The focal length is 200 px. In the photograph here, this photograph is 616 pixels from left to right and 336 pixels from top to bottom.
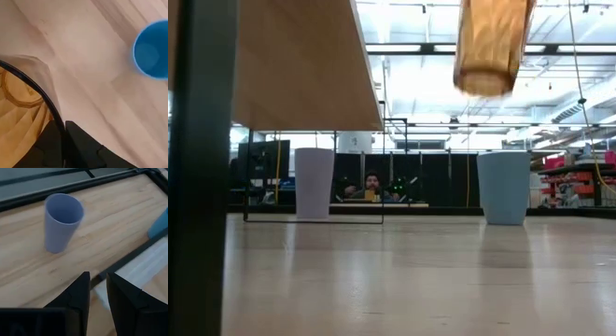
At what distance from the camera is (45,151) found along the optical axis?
67 millimetres

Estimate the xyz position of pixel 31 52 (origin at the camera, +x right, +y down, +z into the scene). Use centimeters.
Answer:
(-10.6, -6.4, 38.9)

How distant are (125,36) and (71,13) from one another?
110 millimetres

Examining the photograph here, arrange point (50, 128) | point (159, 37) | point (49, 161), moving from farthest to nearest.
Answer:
point (159, 37) > point (50, 128) > point (49, 161)

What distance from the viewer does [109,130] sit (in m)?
0.392

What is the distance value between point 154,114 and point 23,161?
0.363m

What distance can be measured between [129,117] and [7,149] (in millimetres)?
292

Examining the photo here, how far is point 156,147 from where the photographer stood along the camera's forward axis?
0.392 meters

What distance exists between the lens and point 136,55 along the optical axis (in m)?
0.385

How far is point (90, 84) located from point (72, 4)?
0.506ft

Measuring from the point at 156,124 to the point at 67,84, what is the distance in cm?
17.9

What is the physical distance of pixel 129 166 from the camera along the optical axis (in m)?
0.063

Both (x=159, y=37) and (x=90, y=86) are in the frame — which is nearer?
(x=159, y=37)

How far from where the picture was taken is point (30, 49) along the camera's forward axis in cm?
38.9

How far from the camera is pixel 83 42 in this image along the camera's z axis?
0.386m

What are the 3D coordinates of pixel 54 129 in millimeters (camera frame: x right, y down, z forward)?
(-14, 21, 90)

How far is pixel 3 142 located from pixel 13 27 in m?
0.306

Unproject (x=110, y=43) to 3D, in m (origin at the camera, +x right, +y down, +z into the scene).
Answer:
(0.046, -0.075, 0.386)

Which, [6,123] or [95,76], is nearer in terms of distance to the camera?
[6,123]

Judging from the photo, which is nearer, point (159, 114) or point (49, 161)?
point (49, 161)

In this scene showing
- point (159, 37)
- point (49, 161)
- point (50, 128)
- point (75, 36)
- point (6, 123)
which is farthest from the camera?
point (75, 36)

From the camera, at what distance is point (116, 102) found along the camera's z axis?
1.280 feet

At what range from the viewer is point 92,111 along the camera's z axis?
1.285 ft
